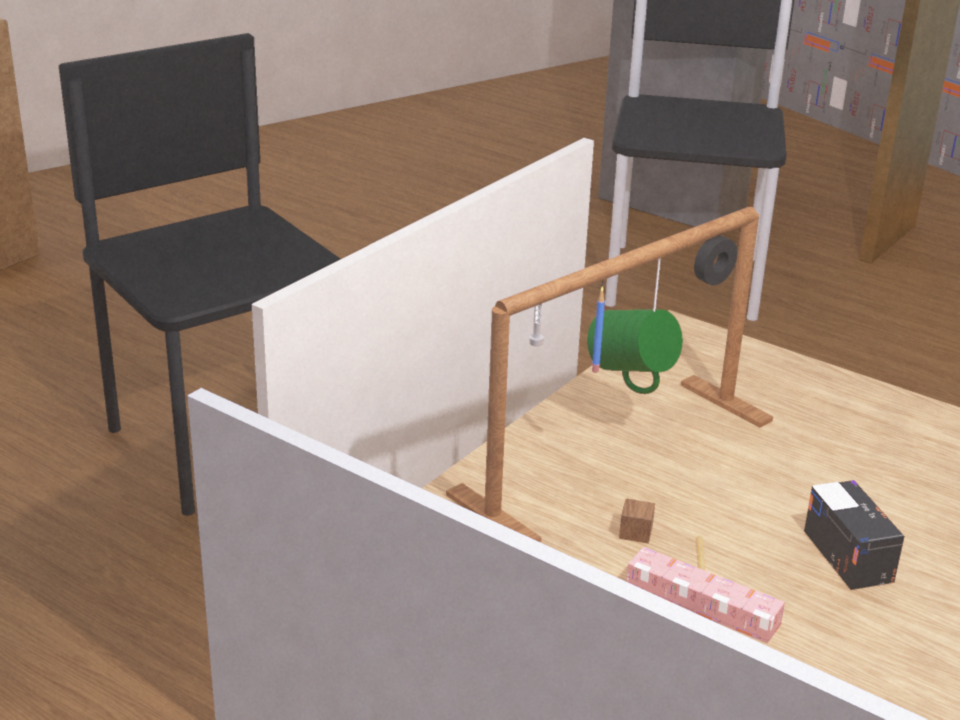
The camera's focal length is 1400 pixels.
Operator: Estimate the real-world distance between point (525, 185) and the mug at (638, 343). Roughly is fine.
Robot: 0.5 m
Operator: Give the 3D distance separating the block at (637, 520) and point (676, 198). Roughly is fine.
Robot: 2.5 m
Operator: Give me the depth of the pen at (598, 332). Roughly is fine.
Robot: 1.9 m
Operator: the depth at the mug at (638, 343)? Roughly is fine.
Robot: 1.9 m
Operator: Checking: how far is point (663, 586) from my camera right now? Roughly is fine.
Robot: 1.7 m
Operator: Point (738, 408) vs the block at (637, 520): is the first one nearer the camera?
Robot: No
